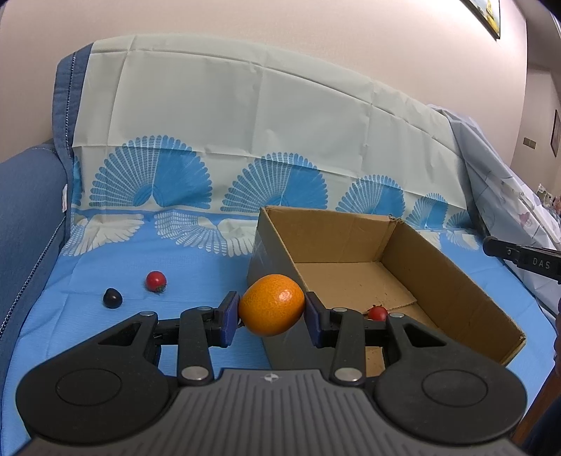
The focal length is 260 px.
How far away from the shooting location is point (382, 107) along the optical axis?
652 mm

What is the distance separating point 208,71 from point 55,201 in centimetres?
41.2

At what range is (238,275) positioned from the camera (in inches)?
17.47

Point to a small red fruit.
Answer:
(377, 312)

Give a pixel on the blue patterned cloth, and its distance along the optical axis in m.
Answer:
(105, 267), 0.367 m

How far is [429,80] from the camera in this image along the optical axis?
31.48 inches

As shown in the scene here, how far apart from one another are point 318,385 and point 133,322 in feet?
0.224

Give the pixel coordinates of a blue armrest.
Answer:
(25, 196)

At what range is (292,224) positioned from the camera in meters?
0.414

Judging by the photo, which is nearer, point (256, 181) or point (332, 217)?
point (332, 217)

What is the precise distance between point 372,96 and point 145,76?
1.939ft

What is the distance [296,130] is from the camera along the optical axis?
58.8 centimetres

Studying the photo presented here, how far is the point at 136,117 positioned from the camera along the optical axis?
0.447 metres

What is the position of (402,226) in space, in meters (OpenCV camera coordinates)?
(0.253, -0.018, 0.469)

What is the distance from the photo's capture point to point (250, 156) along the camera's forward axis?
1.852 feet

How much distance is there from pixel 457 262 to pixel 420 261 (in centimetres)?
38.7

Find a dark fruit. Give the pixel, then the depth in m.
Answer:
(112, 298), 0.305 m

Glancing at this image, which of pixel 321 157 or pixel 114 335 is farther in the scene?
pixel 321 157

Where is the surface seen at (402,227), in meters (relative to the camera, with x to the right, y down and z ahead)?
(0.252, -0.016, 0.469)

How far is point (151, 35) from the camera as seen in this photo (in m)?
0.408

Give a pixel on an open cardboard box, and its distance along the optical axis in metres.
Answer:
[452, 291], 0.347 metres

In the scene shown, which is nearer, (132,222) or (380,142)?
(132,222)
